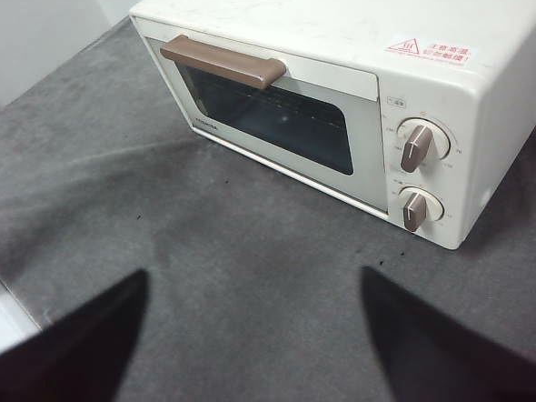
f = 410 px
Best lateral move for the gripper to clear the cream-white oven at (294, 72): left.
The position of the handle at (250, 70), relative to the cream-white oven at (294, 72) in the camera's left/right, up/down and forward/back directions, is 3.5 cm left, 0.2 cm up and 0.2 cm forward.
